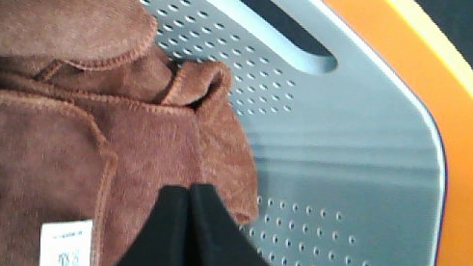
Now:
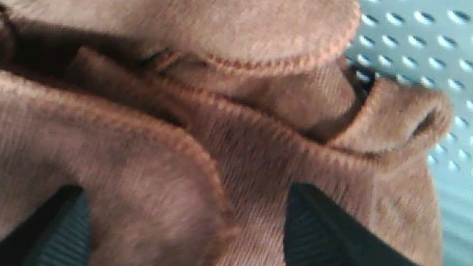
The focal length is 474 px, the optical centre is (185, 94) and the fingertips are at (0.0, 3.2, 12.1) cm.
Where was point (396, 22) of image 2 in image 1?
[180, 25]
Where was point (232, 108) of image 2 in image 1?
[100, 98]
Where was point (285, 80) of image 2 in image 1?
[130, 73]
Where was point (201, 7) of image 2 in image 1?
[64, 31]
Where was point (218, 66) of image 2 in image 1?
[84, 69]
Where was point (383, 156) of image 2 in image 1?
[196, 106]
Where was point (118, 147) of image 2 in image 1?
[29, 120]
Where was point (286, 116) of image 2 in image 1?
[136, 97]
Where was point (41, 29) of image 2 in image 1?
out of view
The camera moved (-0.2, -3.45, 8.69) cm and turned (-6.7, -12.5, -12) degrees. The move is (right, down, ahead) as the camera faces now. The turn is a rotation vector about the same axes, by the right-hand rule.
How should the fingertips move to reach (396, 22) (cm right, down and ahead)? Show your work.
Match in image 1: (180, 25)
Lens distortion: small
Without the rotation = (180, 25) rotated by (6.7, 12.5, 12) degrees = (307, -24)
Parallax in x = 307 - 396 = -89 px
Pixels from centre = 307 - 185 = 122 px
Depth = (focal length · move right - pixels from centre · move ahead) / parallax = (474 · (-0.2) - 122 · 8.69) / (-89) = (-94.8 - 1060.18) / (-89) = -1154.98 / (-89) = 13.0 cm
Right of the camera = (x - centre x) · depth / focal length = (396 - 185) · 13.0 / 474 = 5.8 cm
Down from the camera = (y - centre y) · depth / focal length = (22 - 94) · 13.0 / 474 = -2.0 cm
Offset = (right, down, depth) - fingertips = (5.8, -2.0, 13.0) - (0.0, 3.2, 12.1) = (5.8, -5.2, 0.9) cm
Would closing now pinch that exact spot? no
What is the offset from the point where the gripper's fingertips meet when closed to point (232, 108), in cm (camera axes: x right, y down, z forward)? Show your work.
Match in image 1: (100, 98)
Lens distortion: small
Without the rotation = (100, 98) rotated by (6.7, 12.5, 12) degrees = (210, 36)
Parallax in y = 36 - 108 = -72 px
Pixels from centre = 36 - 94 = -58 px
Depth = (focal length · move down - pixels from centre · move ahead) / parallax = (474 · (-3.45) - (-58) · 8.69) / (-72) = (-1635.3 - (-504.02)) / (-72) = -1131.28 / (-72) = 15.7 cm
Right of the camera = (x - centre x) · depth / focal length = (232 - 185) · 15.7 / 474 = 1.6 cm
Down from the camera = (y - centre y) · depth / focal length = (108 - 94) · 15.7 / 474 = 0.5 cm
Offset = (right, down, depth) - fingertips = (1.6, 0.5, 15.7) - (0.0, 3.2, 12.1) = (1.6, -2.7, 3.6) cm
Would closing now pinch that exact spot? no
